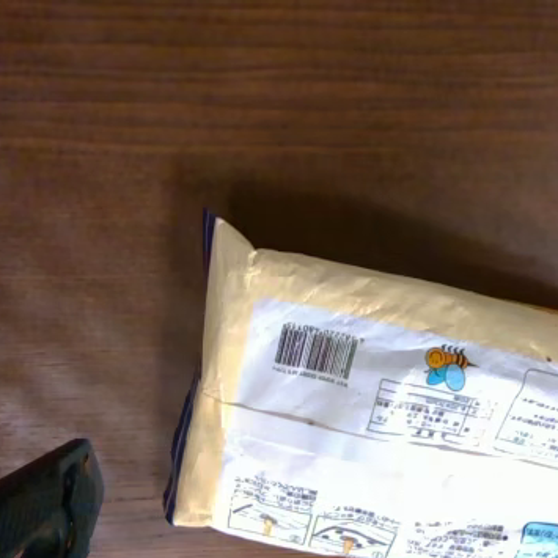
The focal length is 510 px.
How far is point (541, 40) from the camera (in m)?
0.17
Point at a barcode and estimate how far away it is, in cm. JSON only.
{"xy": [313, 348], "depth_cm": 16.5}
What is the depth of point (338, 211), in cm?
18.7
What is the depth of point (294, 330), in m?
0.16
